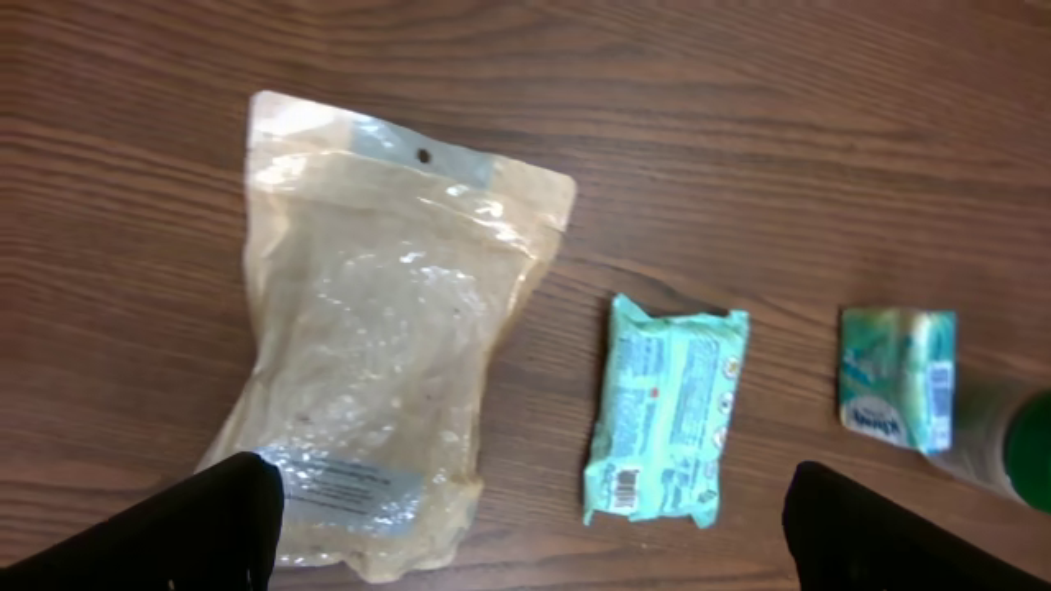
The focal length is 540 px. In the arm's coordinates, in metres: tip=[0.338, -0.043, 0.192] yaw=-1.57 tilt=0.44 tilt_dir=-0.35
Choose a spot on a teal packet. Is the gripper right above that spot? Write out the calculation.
Teal packet: pixel (677, 353)
Going straight down, the gripper lands at: (469, 350)
Gap right in the image ~ 0.110 m
Gap up in the image ~ -0.004 m
Image right, in the arm's axes = (cos(yaw), sin(yaw)) = (cos(-1.57), sin(-1.57)) = (0.001, -1.000)
Image up, in the arm's axes = (-sin(yaw), cos(yaw)) = (1.000, 0.001)
Move = gap right * image right + gap up * image up = 0.110 * (0.001, -1.000) + (-0.004) * (1.000, 0.001) = (-0.004, -0.110) m
Goal = tip + move = (0.338, -0.043) + (-0.004, -0.110) = (0.334, -0.153) m
Length of the move = sqrt((-0.004)**2 + (-0.110)**2) = 0.110 m
Lined up (within 0.02 m)? 0.110 >= 0.02, so no
